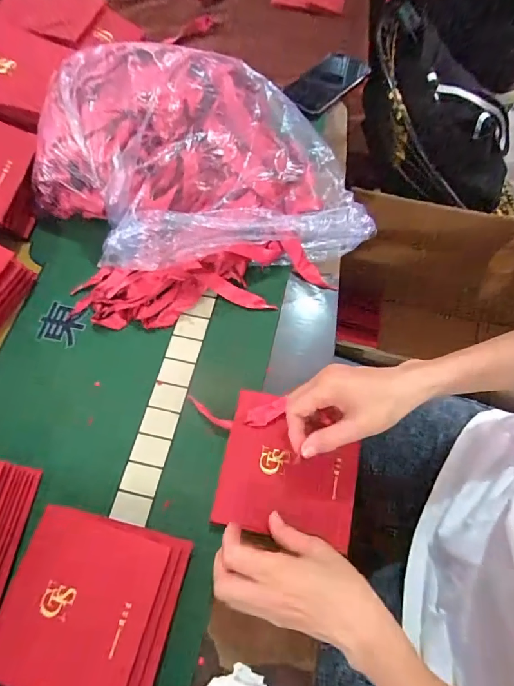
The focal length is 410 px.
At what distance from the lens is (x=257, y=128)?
52.7 centimetres

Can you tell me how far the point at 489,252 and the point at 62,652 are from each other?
858mm

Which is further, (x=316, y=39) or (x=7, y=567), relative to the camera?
(x=316, y=39)

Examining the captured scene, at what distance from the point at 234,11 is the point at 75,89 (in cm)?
51.1

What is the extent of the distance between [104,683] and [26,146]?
597 millimetres

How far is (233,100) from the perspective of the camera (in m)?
0.510

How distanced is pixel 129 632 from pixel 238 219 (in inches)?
16.65

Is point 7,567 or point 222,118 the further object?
point 222,118

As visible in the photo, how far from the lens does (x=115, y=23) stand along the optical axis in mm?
711

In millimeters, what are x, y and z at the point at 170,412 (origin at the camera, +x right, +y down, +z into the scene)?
(-99, 79, 465)

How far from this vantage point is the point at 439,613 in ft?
1.449

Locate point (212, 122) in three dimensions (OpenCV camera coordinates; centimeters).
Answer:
(-5.2, -26.0, 48.0)

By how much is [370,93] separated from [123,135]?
1.449ft

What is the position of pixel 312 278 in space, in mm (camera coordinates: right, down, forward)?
(71, -83, 524)

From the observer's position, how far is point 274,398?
44.5cm

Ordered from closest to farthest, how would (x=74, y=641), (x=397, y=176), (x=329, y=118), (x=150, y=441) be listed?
(x=74, y=641), (x=150, y=441), (x=329, y=118), (x=397, y=176)

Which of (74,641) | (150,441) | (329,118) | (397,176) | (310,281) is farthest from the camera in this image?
(397,176)

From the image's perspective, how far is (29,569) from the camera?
0.380 m

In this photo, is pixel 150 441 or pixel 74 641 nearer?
pixel 74 641

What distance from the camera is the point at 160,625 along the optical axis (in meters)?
0.363

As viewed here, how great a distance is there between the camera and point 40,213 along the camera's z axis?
0.591m

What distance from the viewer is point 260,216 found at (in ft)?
1.585

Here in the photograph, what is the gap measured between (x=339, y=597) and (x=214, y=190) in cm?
43.6
